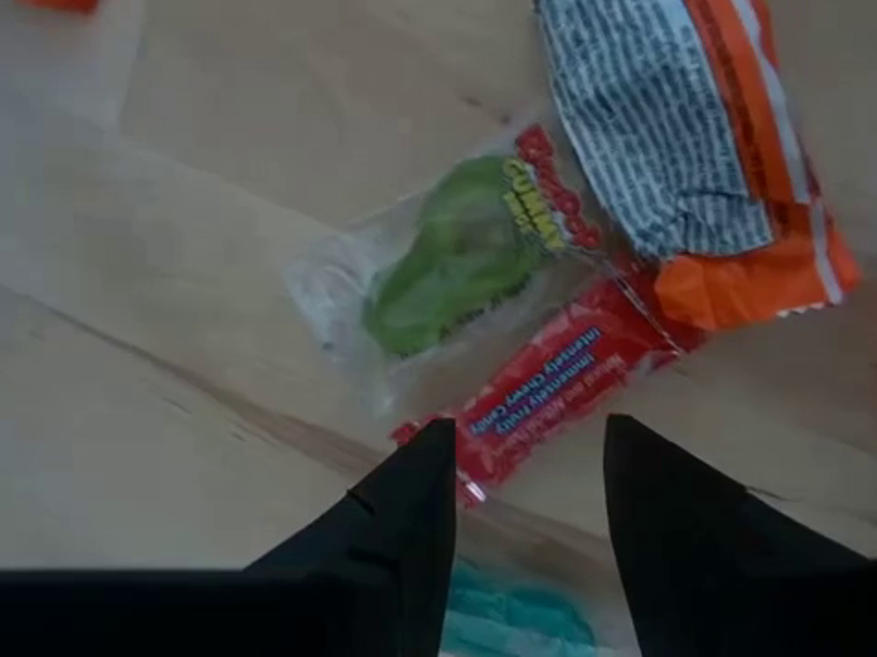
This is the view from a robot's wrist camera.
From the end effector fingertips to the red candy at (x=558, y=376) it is two centimetres.
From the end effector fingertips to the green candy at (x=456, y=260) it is four centimetres.
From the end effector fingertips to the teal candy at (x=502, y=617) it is five centimetres.
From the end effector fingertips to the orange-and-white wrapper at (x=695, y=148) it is six centimetres.
